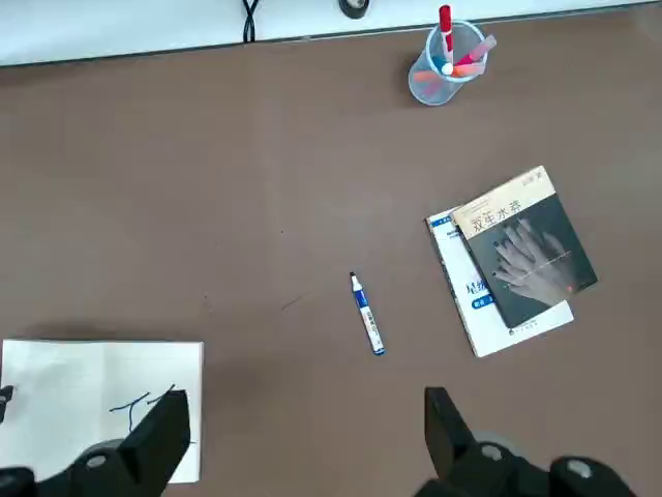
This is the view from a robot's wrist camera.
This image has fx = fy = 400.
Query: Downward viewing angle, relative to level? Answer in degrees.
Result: 86°
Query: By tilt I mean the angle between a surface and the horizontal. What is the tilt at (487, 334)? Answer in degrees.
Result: 2°
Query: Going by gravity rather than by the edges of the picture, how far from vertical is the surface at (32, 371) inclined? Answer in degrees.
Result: 88°
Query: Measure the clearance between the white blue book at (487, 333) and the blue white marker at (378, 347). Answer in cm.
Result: 13 cm
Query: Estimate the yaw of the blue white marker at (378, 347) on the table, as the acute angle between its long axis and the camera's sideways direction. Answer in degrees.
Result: 71°
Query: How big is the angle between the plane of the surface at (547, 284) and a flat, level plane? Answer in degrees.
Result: 2°
